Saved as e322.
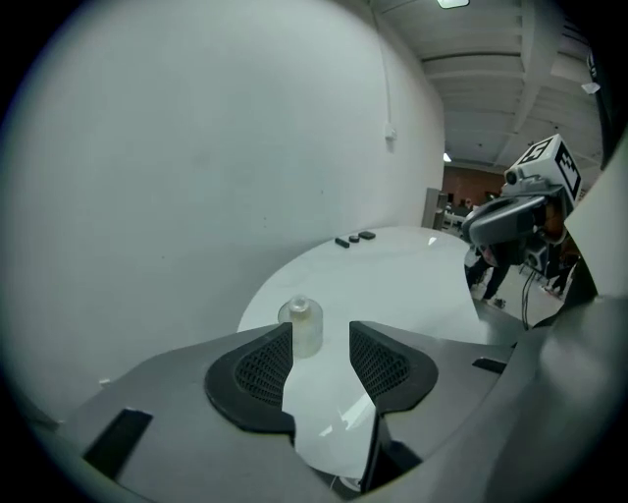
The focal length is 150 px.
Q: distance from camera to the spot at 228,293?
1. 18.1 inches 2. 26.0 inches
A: 1
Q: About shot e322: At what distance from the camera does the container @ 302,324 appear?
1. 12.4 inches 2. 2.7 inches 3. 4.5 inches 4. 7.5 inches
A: 4
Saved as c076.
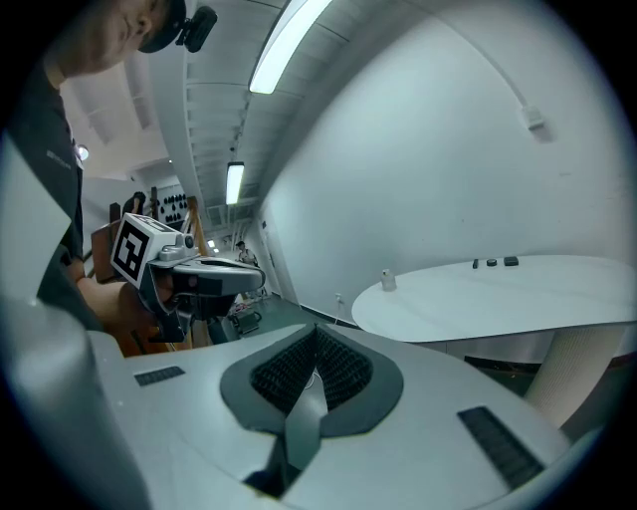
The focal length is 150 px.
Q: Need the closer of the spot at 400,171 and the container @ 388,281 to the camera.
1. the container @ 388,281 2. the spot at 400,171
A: 1
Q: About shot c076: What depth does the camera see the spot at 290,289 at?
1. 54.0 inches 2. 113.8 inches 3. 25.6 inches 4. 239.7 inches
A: 2
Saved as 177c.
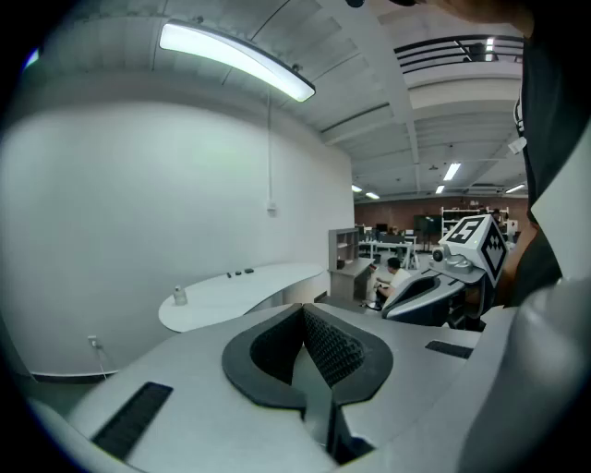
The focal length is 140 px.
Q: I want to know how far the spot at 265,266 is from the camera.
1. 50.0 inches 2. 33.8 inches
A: 1
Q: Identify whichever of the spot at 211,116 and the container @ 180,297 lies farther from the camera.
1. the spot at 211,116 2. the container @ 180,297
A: 1
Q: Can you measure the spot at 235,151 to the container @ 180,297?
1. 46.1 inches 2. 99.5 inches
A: 1
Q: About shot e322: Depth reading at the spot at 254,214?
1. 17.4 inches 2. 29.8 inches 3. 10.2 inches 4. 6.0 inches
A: 1
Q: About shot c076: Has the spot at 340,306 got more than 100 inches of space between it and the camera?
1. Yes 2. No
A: 2
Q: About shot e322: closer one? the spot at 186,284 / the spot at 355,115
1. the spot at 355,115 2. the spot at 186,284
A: 2
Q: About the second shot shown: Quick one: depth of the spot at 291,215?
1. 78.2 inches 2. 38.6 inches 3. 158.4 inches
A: 1
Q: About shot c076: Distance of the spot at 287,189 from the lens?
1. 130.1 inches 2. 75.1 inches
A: 2
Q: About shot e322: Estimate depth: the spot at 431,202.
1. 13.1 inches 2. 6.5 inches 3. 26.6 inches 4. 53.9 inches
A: 4
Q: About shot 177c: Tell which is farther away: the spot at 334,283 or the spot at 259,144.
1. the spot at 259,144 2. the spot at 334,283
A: 2
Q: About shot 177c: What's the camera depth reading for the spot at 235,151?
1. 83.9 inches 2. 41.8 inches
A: 2
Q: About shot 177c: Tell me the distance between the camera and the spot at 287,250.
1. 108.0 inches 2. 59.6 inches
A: 2
